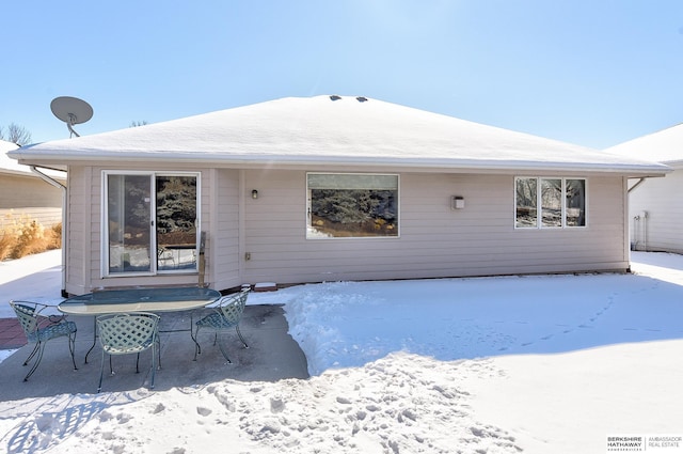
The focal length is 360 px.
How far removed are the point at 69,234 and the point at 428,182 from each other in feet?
21.5

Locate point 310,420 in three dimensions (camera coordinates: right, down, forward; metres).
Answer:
(-0.22, 1.32, 2.48)

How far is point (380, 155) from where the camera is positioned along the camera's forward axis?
6410 millimetres

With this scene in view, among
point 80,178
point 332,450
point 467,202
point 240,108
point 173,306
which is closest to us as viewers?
point 332,450

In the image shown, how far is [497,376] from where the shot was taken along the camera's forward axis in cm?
307

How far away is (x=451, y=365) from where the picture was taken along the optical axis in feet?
10.9

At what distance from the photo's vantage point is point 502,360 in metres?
3.41

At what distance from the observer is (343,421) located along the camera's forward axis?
8.09ft

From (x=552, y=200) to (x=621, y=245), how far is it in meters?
2.09

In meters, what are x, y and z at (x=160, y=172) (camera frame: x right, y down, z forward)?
(-2.98, -0.90, 5.97)

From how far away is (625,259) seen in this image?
324 inches

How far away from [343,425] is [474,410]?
0.93 meters

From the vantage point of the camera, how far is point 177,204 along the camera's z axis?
6.18 metres

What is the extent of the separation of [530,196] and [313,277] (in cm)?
496

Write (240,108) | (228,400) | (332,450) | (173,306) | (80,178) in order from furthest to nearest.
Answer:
(240,108), (80,178), (173,306), (228,400), (332,450)

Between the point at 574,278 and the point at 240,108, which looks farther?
the point at 240,108

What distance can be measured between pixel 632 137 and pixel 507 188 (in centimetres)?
1391

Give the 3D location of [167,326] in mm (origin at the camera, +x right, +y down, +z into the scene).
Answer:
(-2276, 1295, 4719)

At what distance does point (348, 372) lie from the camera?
322cm

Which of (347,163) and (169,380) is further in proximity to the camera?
(347,163)

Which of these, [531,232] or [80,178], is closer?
[80,178]

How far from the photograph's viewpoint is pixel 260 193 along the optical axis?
6602 mm

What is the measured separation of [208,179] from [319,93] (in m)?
7.30
